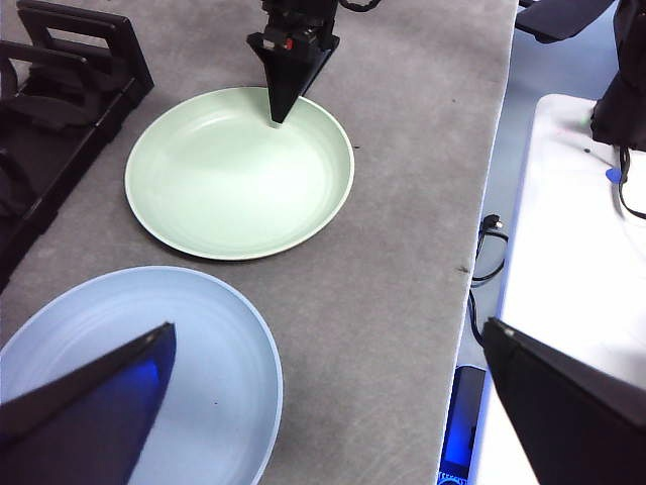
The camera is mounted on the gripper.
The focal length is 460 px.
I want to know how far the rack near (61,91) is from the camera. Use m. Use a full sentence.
The distance between the lens and the rack near (61,91) is 0.460 metres.
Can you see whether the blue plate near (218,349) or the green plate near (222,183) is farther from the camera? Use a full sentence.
Between the blue plate near (218,349) and the green plate near (222,183), the object deeper in the scene is the green plate.
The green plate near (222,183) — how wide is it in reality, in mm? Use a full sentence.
The true width of the green plate near (222,183) is 200 millimetres.
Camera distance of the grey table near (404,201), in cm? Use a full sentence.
The grey table near (404,201) is at a depth of 41.7 centimetres.
